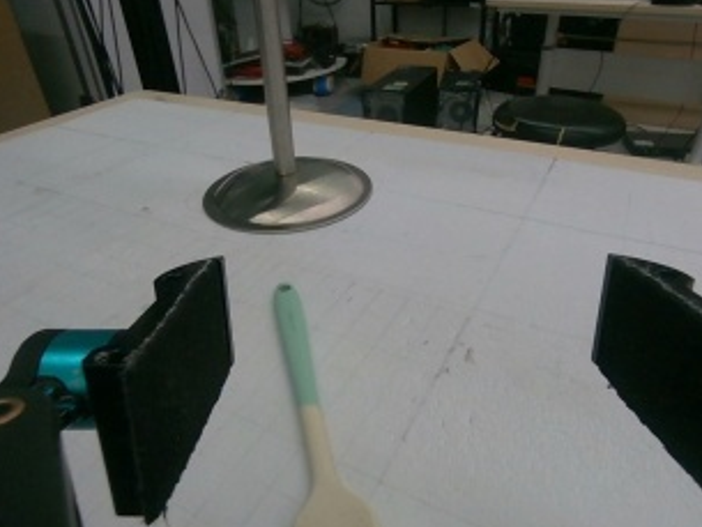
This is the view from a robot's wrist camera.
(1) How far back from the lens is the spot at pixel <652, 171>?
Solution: Approx. 45.4 cm.
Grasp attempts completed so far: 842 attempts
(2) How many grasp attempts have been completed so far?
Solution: A total of 842 grasp attempts have been completed so far.
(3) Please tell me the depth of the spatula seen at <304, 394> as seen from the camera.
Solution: Approx. 25.1 cm.
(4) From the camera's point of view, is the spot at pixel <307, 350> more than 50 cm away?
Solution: No.
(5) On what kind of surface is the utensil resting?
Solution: It is resting on a white tabletop marked with faint lines and scuffs.
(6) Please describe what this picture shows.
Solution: The picture shows a green and cream utensil lying between two black gripper jaws on a white tabletop, with a round metal base and pole behind it and a cluttered room in the background.
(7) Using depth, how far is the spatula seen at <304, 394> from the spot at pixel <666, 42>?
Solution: Approx. 242.4 cm.
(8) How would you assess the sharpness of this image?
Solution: The image is somewhat soft and lacks fine detail, particularly in the background.
